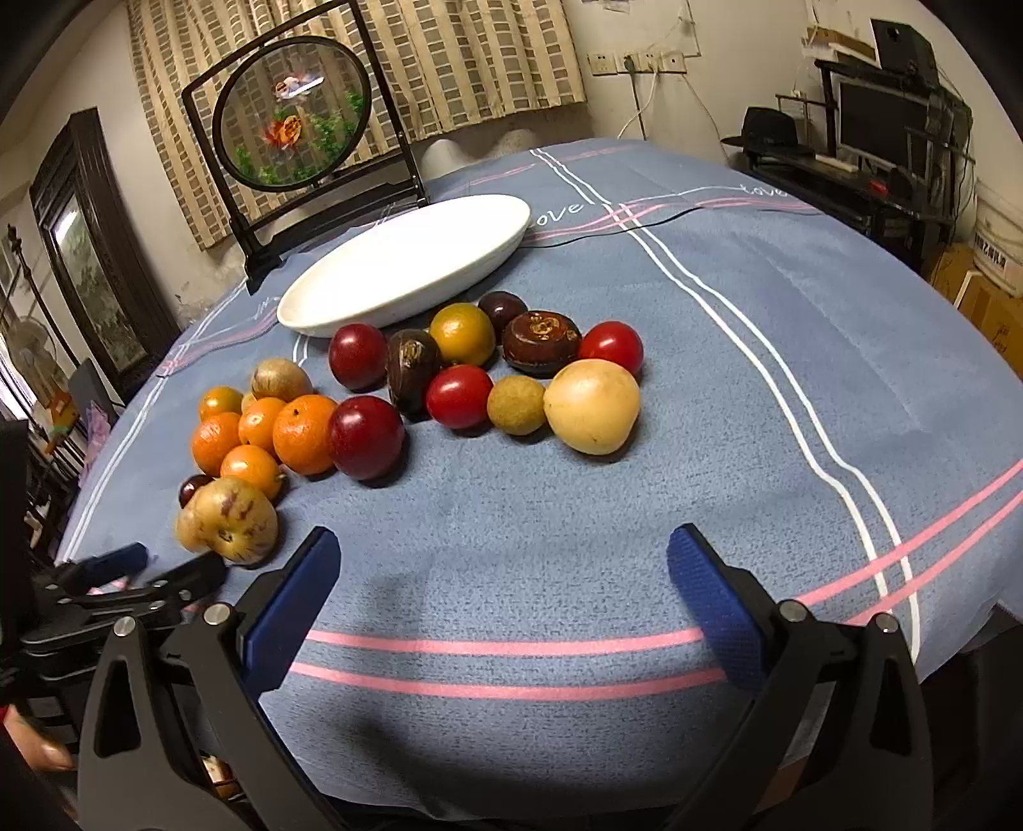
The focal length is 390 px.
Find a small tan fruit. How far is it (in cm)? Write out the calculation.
Position in the image: (516, 404)
Edge pixels: (516, 376), (516, 436)
Span in the image = 436 − 376 = 60 px
Physical span ≈ 2.6 cm
Distance = focal length × physical span / span in the image = 390 × 2.6 / 60 = 16.9 cm
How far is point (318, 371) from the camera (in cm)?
27.6
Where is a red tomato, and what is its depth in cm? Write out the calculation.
Position in the image: (459, 397)
Edge pixels: (459, 365), (459, 429)
Span in the image = 429 − 365 = 64 px
Physical span ≈ 3.0 cm
Distance = focal length × physical span / span in the image = 390 × 3.0 / 64 = 18.3 cm
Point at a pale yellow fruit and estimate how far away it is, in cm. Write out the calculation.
Position in the image: (591, 406)
Edge pixels: (547, 386), (635, 424)
Span in the image = √((635 − 547)² + (424 − 386)²) = 96 px
Physical span ≈ 3.7 cm
Distance = focal length × physical span / span in the image = 390 × 3.7 / 96 = 15.0 cm
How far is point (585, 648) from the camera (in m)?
0.098
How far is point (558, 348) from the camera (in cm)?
19.3
